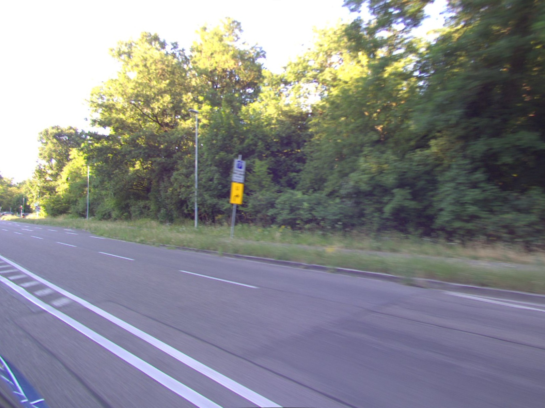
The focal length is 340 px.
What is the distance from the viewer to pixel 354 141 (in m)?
17.8

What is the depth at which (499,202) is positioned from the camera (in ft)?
40.5

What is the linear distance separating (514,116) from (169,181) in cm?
2511

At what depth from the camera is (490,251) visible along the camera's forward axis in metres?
11.8

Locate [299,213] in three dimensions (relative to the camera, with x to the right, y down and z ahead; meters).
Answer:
(1.45, 0.51, 18.32)

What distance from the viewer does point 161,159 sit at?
28.9m

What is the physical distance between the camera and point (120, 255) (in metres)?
12.5

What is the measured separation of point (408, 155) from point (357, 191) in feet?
10.4

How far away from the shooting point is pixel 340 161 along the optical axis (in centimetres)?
2095

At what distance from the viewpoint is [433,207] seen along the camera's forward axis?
48.8ft

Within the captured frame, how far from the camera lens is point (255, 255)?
40.6ft

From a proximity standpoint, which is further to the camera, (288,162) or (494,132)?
(288,162)

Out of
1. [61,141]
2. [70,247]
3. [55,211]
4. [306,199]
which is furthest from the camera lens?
[61,141]

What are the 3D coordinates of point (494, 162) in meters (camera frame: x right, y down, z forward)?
(8.79, -1.61, 13.27)

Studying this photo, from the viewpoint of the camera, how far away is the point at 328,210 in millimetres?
16730

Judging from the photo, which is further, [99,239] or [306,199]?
[99,239]

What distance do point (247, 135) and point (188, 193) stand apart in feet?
20.6

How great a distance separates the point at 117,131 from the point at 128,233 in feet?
42.8

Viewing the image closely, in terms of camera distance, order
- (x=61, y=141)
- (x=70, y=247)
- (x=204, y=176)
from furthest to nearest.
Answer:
(x=61, y=141) > (x=204, y=176) > (x=70, y=247)

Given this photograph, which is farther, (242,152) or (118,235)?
(242,152)

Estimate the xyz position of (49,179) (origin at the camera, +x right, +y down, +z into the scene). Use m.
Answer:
(-49.11, -5.37, 76.03)

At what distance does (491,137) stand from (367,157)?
553 centimetres

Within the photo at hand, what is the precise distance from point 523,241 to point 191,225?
72.6ft
